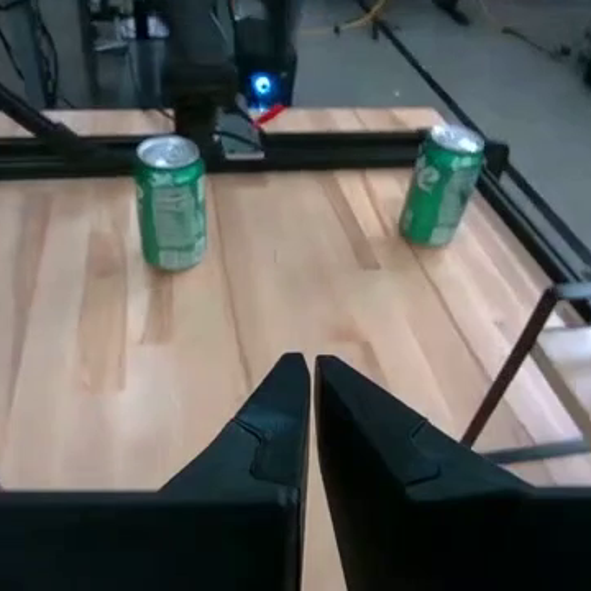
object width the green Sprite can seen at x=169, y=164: 6.1 centimetres
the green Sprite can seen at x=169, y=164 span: 12.8 centimetres
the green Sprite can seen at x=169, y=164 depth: 46.4 centimetres
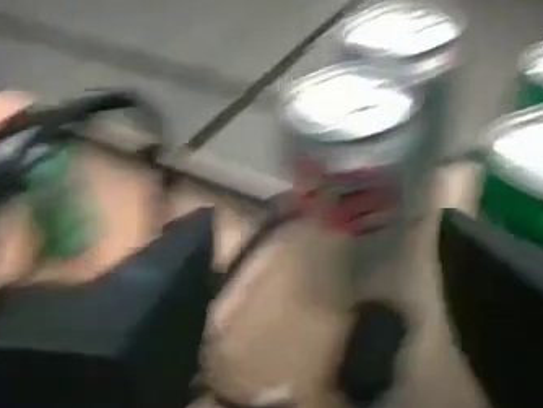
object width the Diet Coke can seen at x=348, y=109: 5.5 centimetres
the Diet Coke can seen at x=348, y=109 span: 12.3 centimetres
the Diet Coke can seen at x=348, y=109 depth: 22.6 centimetres
